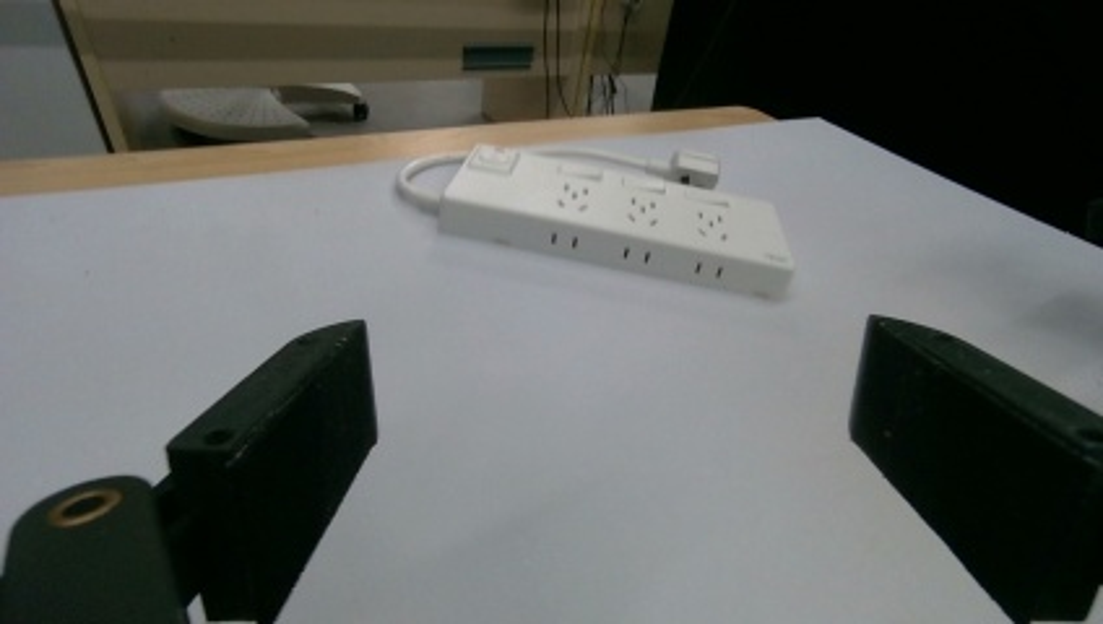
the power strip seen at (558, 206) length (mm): 210
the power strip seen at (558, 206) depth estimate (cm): 34.4
